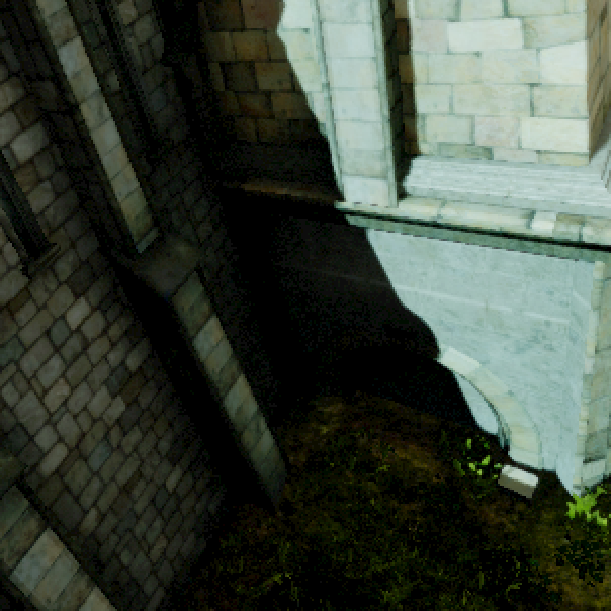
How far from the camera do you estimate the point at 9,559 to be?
248 inches

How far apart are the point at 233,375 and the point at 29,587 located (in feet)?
11.9

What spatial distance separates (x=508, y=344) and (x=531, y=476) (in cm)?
239

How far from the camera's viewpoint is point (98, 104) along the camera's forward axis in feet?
21.0

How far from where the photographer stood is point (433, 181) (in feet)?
25.4

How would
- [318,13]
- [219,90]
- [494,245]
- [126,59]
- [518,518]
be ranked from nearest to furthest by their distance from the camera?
1. [318,13]
2. [126,59]
3. [494,245]
4. [219,90]
5. [518,518]

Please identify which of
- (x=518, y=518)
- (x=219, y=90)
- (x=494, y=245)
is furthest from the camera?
(x=518, y=518)

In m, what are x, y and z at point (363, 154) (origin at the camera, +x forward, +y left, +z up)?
(7.64, -0.63, 1.80)

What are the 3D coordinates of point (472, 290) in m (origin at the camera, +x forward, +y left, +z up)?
(8.82, -2.05, 0.26)

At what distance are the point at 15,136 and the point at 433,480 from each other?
7712 mm

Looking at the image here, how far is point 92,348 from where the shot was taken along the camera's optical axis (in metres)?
7.70

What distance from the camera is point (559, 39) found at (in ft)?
21.0

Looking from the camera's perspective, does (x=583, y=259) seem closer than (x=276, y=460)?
Yes

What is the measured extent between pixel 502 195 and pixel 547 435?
425 centimetres

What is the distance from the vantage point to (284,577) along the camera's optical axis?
9.95 m

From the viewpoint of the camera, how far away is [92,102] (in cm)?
632

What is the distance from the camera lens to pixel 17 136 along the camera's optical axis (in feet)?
20.0

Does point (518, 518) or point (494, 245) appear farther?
point (518, 518)

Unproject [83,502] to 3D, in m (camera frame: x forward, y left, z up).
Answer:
(8.03, 2.78, -2.41)

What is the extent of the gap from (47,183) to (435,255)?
4914mm

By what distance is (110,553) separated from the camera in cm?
860

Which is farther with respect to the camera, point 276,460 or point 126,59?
point 276,460

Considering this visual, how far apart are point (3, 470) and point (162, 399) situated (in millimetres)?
3204
